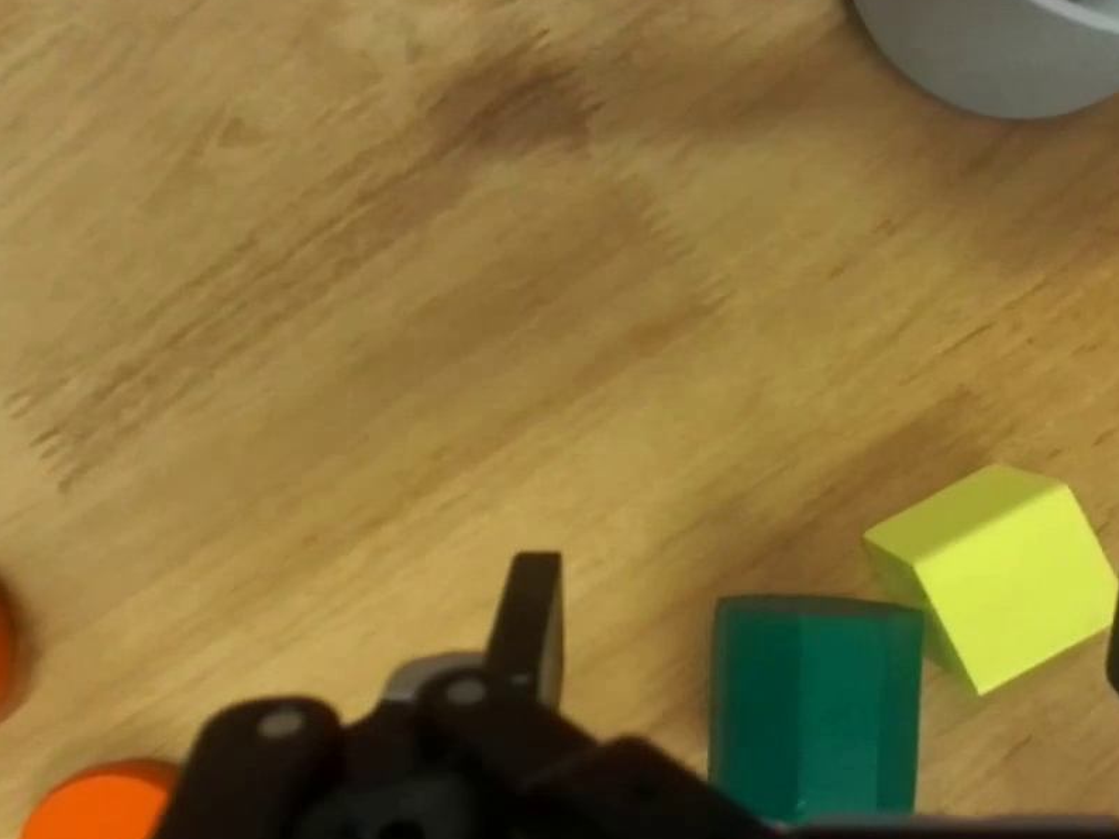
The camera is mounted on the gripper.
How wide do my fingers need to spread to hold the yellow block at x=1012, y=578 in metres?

0.03

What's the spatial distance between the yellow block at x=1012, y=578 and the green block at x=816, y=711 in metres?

0.04

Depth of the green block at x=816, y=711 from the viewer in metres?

0.18

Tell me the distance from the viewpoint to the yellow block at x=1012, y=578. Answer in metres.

0.19

